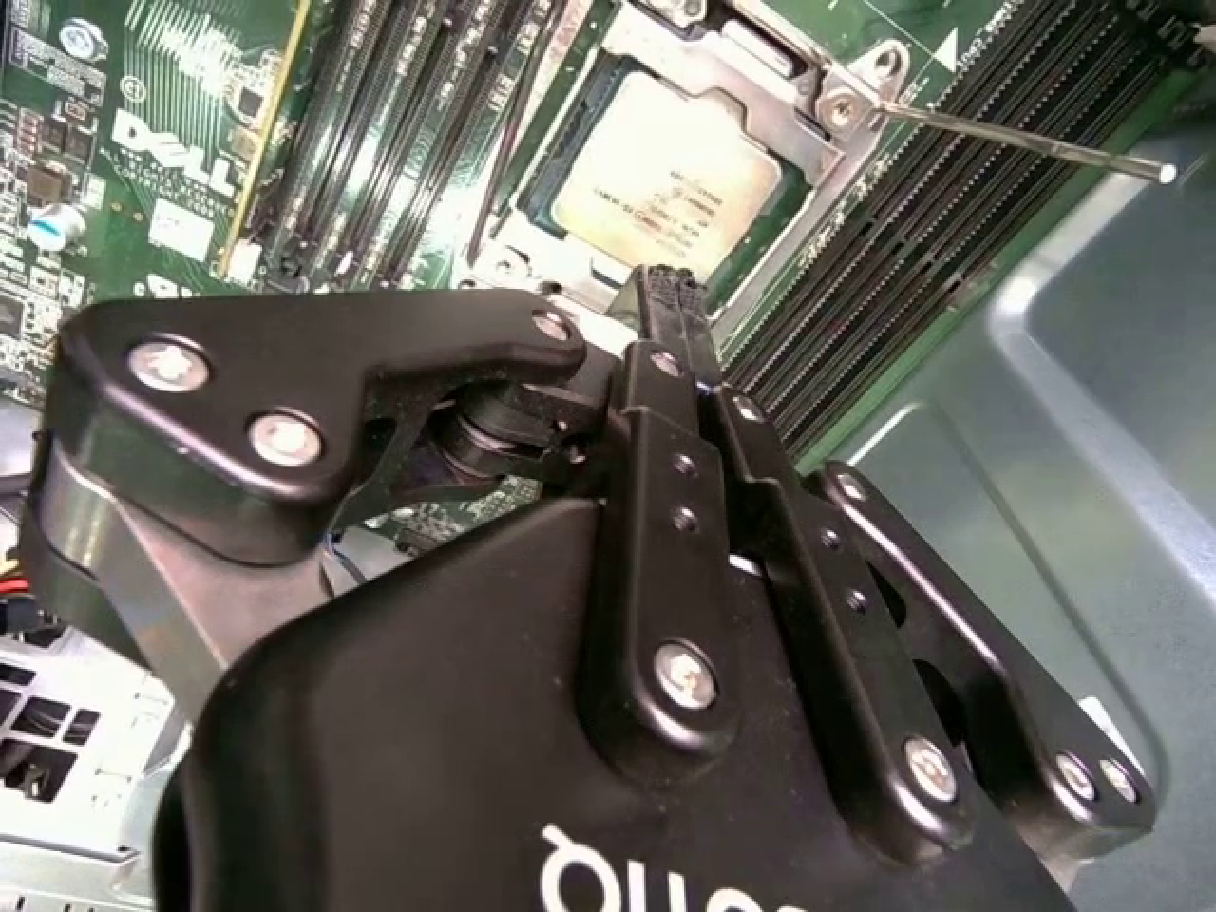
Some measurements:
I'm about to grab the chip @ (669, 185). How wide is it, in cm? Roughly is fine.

About 4 centimetres.

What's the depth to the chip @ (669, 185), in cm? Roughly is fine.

About 17 centimetres.

